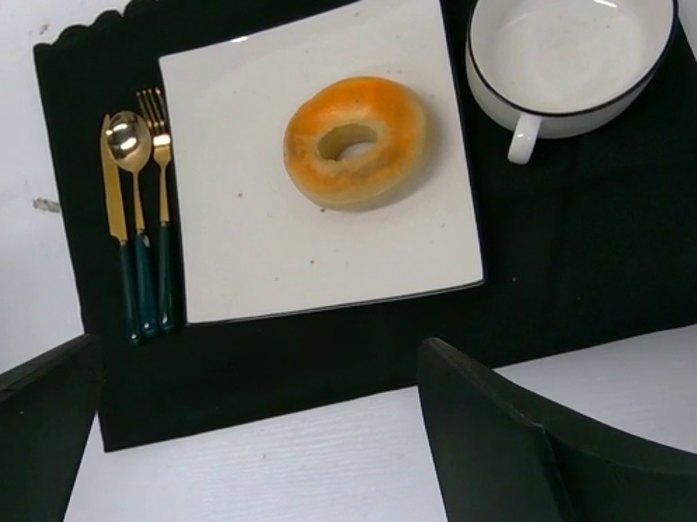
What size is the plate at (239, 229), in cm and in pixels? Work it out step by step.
Physical size ≈ 20.9 cm
Edge pixels: (176, 173), (462, 130)
Size in the image = √((462 − 176)² + (173 − 130)²) = 289 px
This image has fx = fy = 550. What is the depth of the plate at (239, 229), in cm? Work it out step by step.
Distance from the camera = focal length × physical size / size in the image = 550 × 20.9 / 289 = 39.8 cm
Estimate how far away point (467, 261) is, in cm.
34.6
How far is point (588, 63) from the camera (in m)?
0.33
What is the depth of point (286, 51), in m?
0.40
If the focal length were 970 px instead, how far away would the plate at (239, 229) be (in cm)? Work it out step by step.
Distance from the camera = focal length × physical size / size in the image = 970 × 20.9 / 289 = 70.1 cm
